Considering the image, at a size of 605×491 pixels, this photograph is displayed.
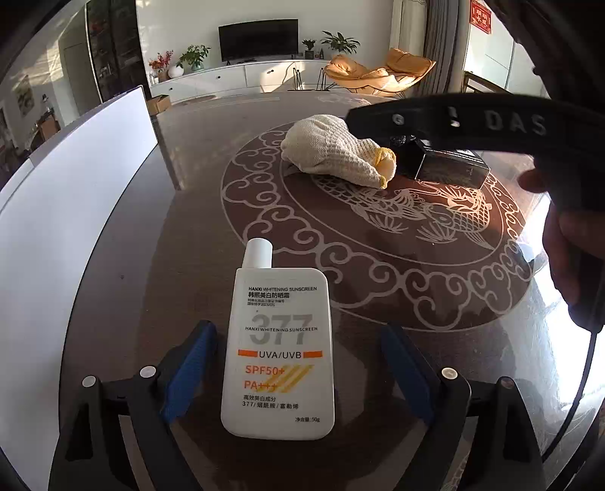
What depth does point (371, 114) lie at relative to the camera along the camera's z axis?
0.314ft

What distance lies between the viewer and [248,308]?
0.110 m

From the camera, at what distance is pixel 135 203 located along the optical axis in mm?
191

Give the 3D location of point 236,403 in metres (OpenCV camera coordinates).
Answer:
(-0.025, 0.059, 0.082)

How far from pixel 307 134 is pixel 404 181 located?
107 millimetres

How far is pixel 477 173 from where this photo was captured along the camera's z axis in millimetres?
192

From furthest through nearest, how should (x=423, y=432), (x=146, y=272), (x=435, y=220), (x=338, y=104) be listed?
(x=338, y=104)
(x=435, y=220)
(x=146, y=272)
(x=423, y=432)

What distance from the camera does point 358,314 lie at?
12.6cm

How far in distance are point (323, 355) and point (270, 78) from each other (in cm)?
284.1

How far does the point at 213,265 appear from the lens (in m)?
0.146

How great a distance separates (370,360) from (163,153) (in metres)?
0.325

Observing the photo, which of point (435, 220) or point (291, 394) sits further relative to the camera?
point (435, 220)

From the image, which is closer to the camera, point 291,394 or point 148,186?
point 291,394

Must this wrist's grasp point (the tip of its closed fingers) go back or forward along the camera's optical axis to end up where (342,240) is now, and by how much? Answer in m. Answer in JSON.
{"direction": "forward", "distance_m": 0.027}

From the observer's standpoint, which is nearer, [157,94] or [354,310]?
[354,310]

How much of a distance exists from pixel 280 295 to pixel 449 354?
0.105m

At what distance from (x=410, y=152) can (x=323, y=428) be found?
9.39 inches

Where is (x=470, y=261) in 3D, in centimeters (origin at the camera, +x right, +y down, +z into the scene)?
(13.7, 0.0, 14.7)

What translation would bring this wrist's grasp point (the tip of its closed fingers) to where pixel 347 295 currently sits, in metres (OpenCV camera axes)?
(0.030, -0.015, 0.003)

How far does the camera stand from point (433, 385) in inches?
2.47

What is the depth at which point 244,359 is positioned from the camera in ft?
0.311

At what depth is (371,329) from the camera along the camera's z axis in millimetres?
121

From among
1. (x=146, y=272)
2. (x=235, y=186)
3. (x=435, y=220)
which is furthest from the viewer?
(x=235, y=186)

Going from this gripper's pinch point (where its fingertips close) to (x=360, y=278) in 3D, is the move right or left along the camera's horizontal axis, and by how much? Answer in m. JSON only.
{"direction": "right", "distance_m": 0.039}

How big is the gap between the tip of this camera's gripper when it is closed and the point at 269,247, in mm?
46

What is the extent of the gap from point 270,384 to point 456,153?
272 mm

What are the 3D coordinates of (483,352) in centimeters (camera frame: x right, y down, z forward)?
(12.0, 5.8, 10.6)
